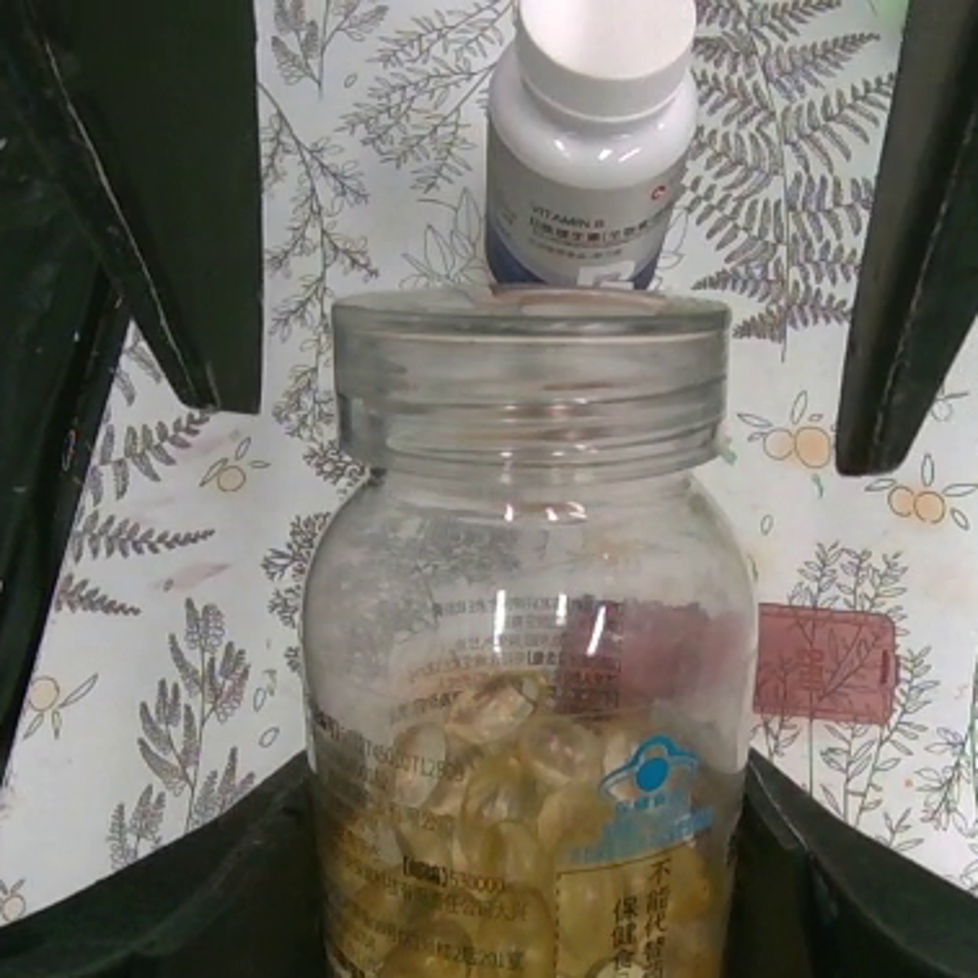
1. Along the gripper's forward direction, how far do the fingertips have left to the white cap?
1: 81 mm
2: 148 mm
2
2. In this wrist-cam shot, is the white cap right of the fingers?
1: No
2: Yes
2
